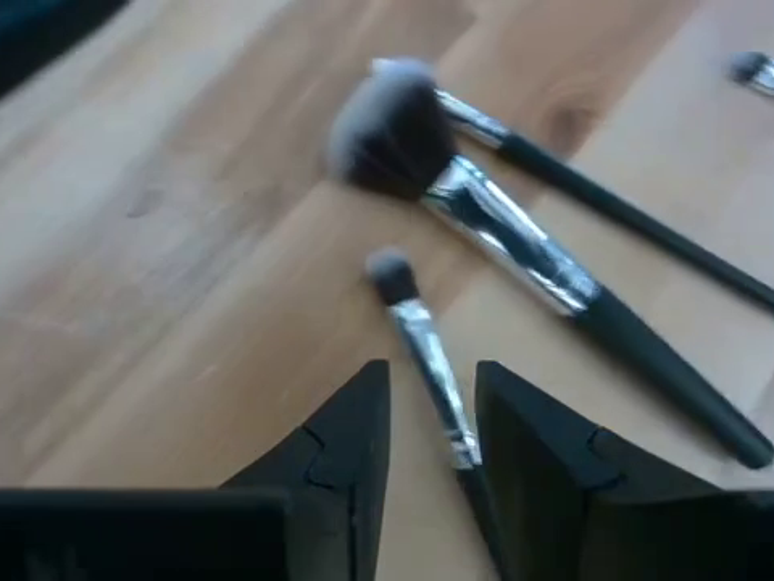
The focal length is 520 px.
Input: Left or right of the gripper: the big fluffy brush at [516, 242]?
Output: right
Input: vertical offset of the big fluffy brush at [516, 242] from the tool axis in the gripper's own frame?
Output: 2.3 centimetres up
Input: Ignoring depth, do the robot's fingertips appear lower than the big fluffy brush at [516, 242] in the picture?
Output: yes
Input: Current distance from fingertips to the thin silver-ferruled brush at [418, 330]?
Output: 2.1 centimetres
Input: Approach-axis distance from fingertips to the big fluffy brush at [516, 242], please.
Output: 3.3 centimetres
